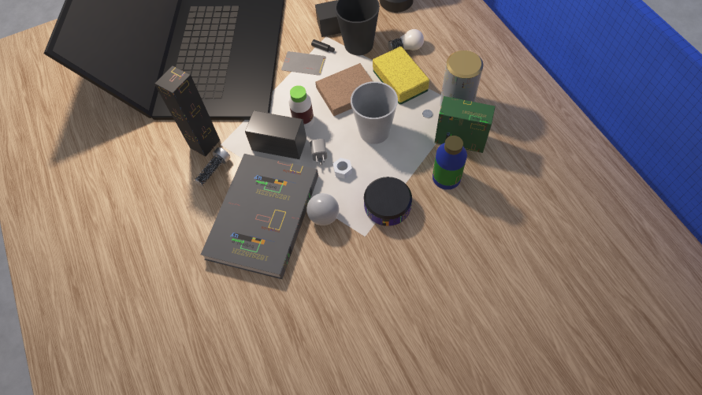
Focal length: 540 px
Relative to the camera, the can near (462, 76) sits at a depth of 957 mm.
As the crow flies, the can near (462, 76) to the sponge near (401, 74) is 155 mm.
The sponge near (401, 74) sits 1074 mm from the camera.
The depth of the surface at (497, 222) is 950 mm.
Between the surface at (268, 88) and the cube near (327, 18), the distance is 199 mm.
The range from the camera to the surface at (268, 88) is 1102 mm.
